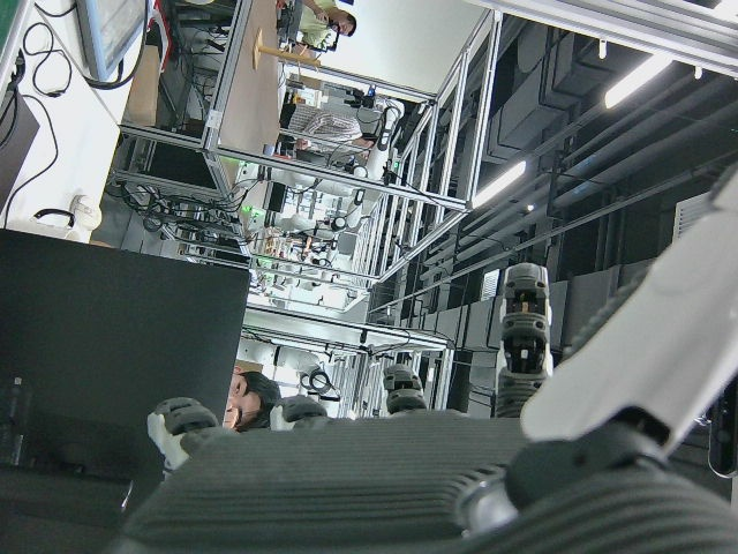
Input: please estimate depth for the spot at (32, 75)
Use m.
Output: 0.832 metres
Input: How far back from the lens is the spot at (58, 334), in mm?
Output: 638 millimetres
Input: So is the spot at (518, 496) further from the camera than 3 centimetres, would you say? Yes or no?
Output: yes
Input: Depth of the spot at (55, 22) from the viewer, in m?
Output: 0.867 metres
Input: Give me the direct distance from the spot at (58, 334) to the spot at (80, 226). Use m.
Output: 0.461 metres
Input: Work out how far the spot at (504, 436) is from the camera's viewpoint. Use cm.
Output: 8.5 centimetres
